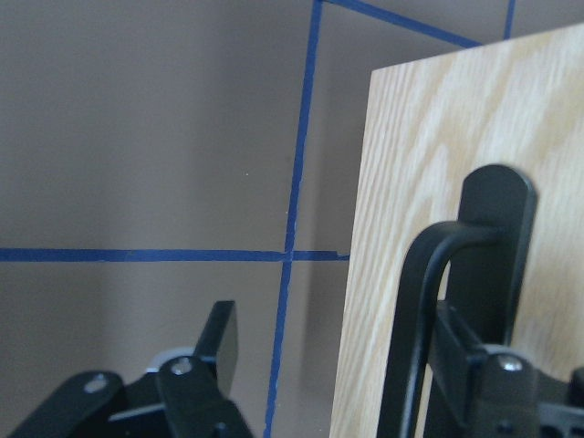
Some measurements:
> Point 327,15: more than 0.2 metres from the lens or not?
yes
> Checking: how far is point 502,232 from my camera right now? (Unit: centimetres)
approx. 14 centimetres
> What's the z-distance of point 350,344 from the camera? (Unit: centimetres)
approx. 26 centimetres
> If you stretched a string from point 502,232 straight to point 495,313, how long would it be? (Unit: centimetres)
approx. 3 centimetres
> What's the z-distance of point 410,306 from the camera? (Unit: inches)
approx. 5 inches
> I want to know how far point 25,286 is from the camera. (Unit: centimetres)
approx. 30 centimetres
